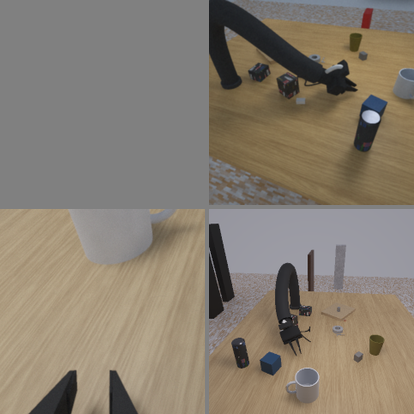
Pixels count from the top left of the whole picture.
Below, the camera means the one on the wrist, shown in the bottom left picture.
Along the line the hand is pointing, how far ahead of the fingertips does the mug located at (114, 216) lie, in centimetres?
11.2 cm.
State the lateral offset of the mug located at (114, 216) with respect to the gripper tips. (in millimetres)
Right: 16 mm.
